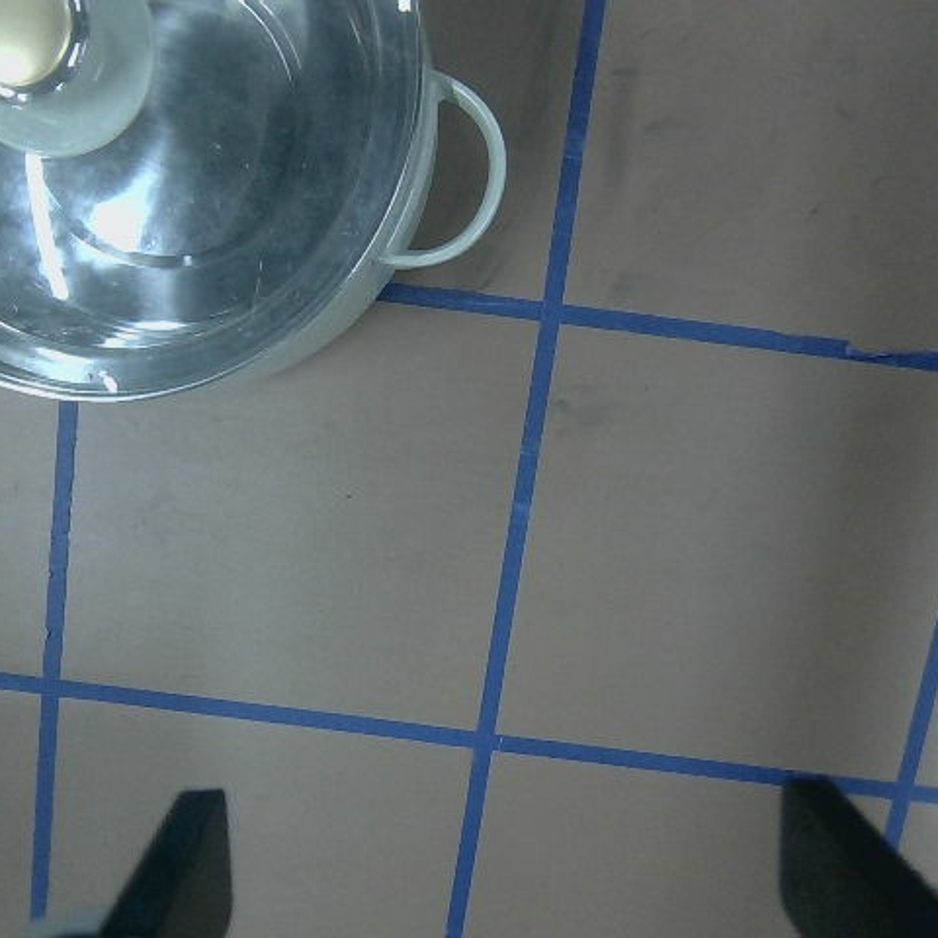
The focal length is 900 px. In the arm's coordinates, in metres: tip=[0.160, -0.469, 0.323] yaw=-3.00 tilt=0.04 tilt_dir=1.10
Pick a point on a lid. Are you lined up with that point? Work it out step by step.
Lid: pixel (94, 204)
Spot straight below the gripper: (468, 503)
Error right in the image ≈ -0.153 m
Error up in the image ≈ 0.142 m
Image right, in the arm's axes = (cos(yaw), sin(yaw)) = (cos(-3.00), sin(-3.00)) = (-0.990, -0.141)
Image up, in the arm's axes = (-sin(yaw), cos(yaw)) = (0.141, -0.990)
Move = error right × image right + error up × image up = -0.153 × (-0.990, -0.141) + 0.142 × (0.141, -0.990) = (0.171, -0.119) m
New position = tip + move = (0.160, -0.469) + (0.171, -0.119) = (0.331, -0.588) m
Distance to move = √(0.171² + (-0.119)²) = 0.208 m
Lined up (within 0.02 m)? 0.208 ≥ 0.02, so no
